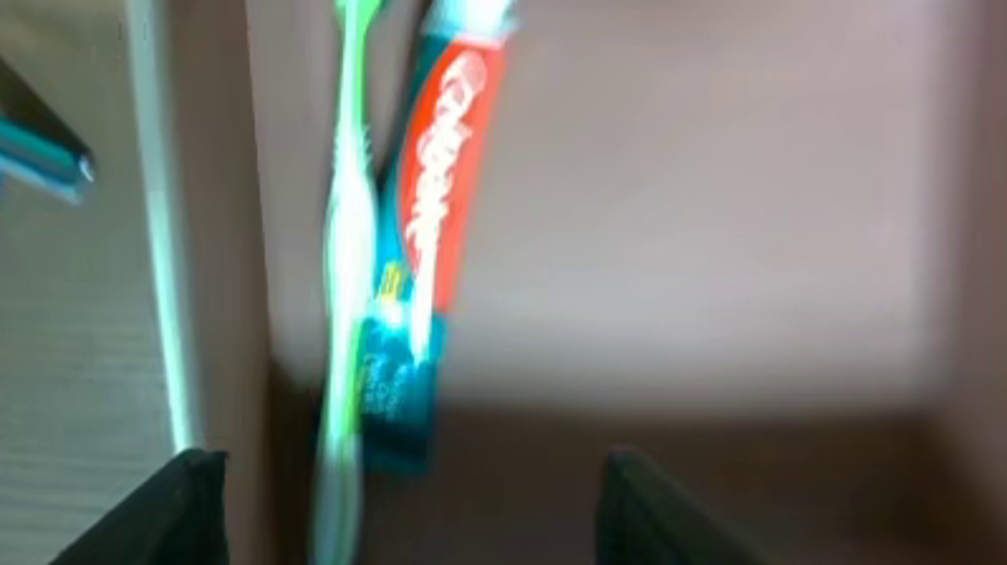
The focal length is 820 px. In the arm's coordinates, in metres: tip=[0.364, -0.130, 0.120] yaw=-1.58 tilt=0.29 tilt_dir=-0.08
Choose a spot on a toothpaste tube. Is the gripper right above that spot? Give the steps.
Toothpaste tube: at (427, 187)
Going straight down, the gripper lands at: (377, 266)
Gap right in the picture ≈ 0.012 m
Gap up in the picture ≈ 0.020 m
Picture right, in the arm's axes = (cos(yaw), sin(yaw)) = (cos(-1.58), sin(-1.58)) = (-0.009, -1.000)
Picture up, in the arm's axes = (-sin(yaw), cos(yaw)) = (1.000, -0.009)
Move = gap right · picture right + gap up · picture up = 0.012 · (-0.009, -1.000) + 0.020 · (1.000, -0.009) = (0.020, -0.012) m
New position = tip + move = (0.364, -0.130) + (0.020, -0.012) = (0.384, -0.142) m
Length of the move = √(0.020² + (-0.012)²) = 0.023 m
Lined up (within 0.02 m)? 0.023 ≥ 0.02, so no
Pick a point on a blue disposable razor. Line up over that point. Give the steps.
Blue disposable razor: at (1, 150)
Going straight down, the gripper lands at: (377, 266)
Gap right in the picture ≈ -0.097 m
Gap up in the picture ≈ 0.027 m
Picture right, in the arm's axes = (cos(yaw), sin(yaw)) = (cos(-1.58), sin(-1.58)) = (-0.009, -1.000)
Picture up, in the arm's axes = (-sin(yaw), cos(yaw)) = (1.000, -0.009)
Move = gap right · picture right + gap up · picture up = -0.097 · (-0.009, -1.000) + 0.027 · (1.000, -0.009) = (0.028, 0.097) m
New position = tip + move = (0.364, -0.130) + (0.028, 0.097) = (0.392, -0.033) m
Length of the move = √(0.028² + 0.097²) = 0.101 m
Lined up to begin with (within 0.02 m)? 0.101 ≥ 0.02, so no
